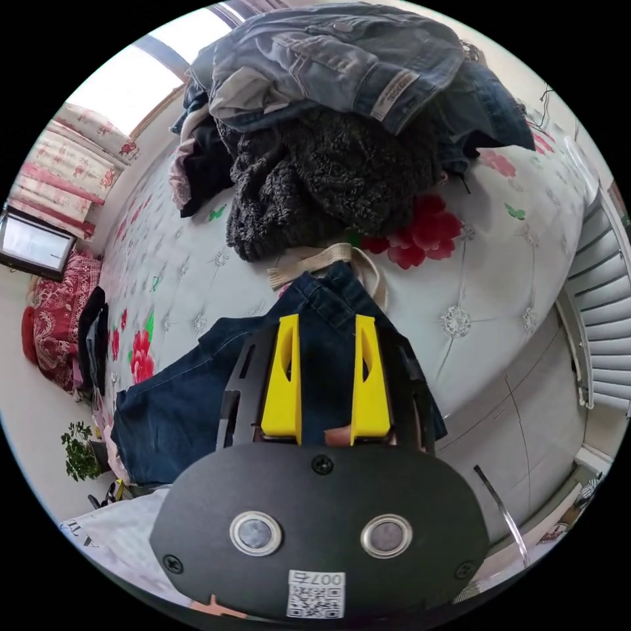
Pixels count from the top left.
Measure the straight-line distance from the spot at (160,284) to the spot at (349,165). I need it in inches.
~18.6 inches
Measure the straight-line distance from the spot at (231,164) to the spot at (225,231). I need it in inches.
~6.1 inches
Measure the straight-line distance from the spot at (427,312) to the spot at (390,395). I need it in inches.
~5.6 inches
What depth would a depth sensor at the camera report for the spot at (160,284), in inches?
Approximately 13.8 inches.
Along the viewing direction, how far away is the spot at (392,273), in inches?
Roughly 7.6 inches from the viewpoint.
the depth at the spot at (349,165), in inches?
Close to 5.2 inches.
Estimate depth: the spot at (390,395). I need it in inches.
I'd say 2.7 inches.
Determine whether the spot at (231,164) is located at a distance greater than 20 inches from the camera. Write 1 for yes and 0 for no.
0
